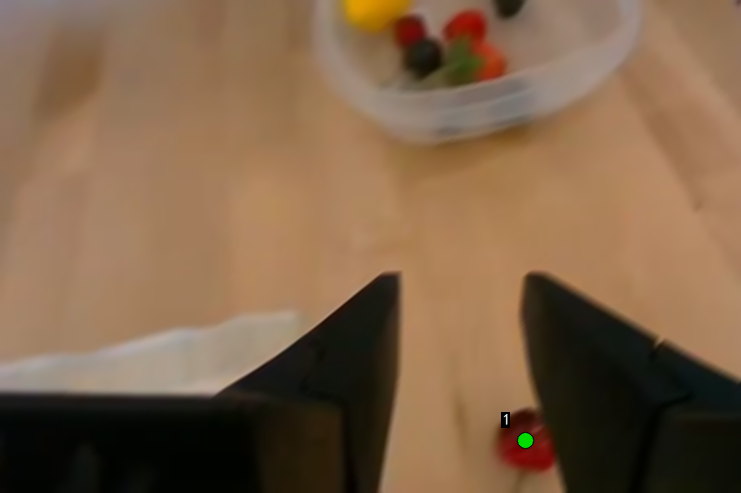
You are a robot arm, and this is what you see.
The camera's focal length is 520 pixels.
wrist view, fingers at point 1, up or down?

Down.

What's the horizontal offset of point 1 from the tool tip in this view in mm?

Right by 36 millimetres.

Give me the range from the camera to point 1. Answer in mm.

202 millimetres.

